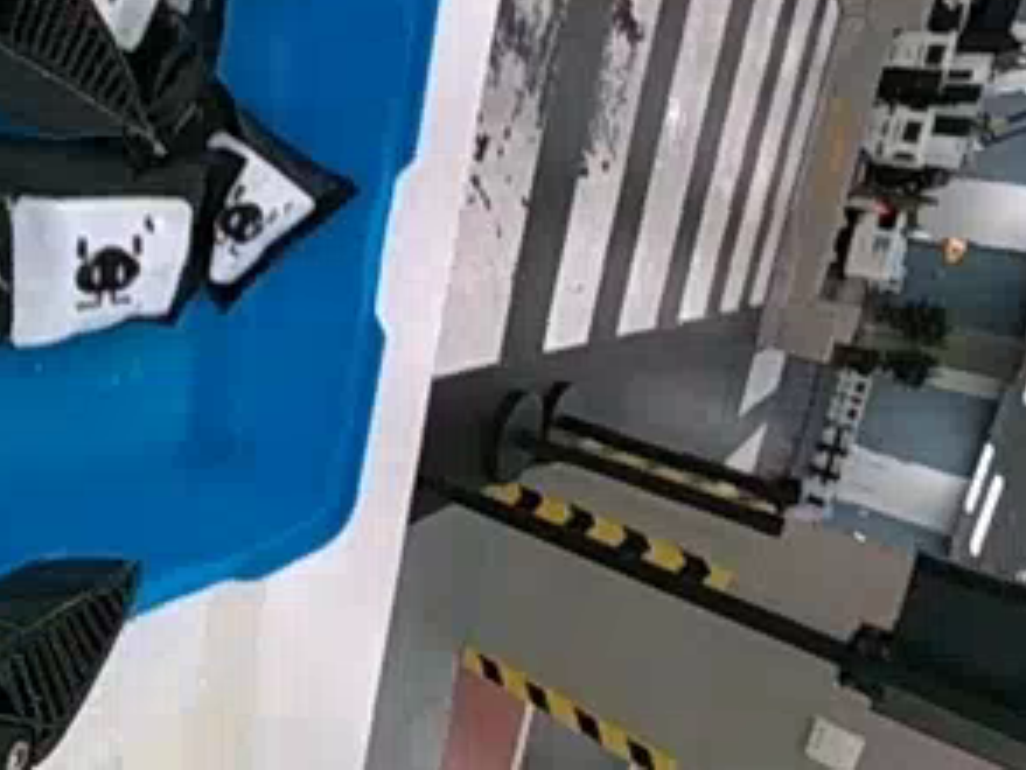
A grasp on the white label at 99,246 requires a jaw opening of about 65mm.
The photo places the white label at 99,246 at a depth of 273mm.
